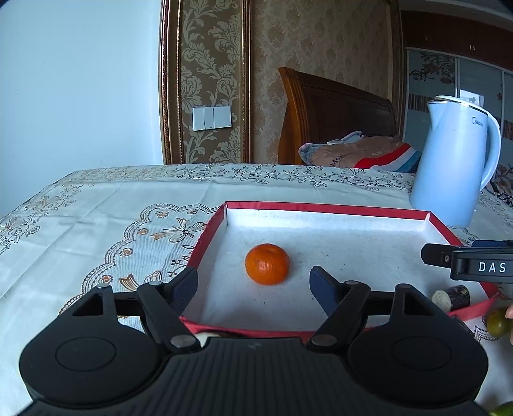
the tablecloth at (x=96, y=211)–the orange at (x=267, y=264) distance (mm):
328
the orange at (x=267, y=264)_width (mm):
43
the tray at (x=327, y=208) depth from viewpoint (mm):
314
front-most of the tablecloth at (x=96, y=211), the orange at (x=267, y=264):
orange
